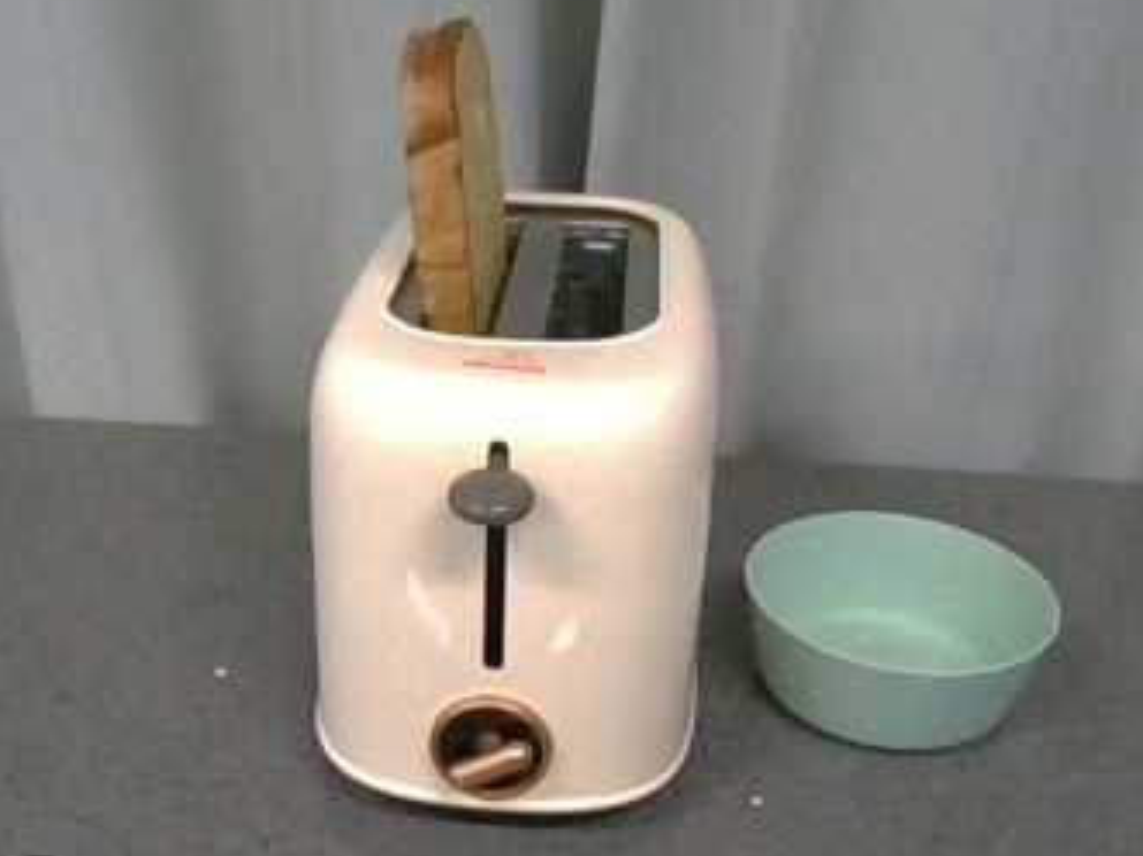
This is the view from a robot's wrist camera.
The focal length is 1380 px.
* **the mint-green bowl grip opening:** 0.114 meters
* **the toaster_width:** 0.122 meters
* **distance from camera to the mint-green bowl:** 0.582 meters
* **sensor-to-toaster distance:** 0.386 meters
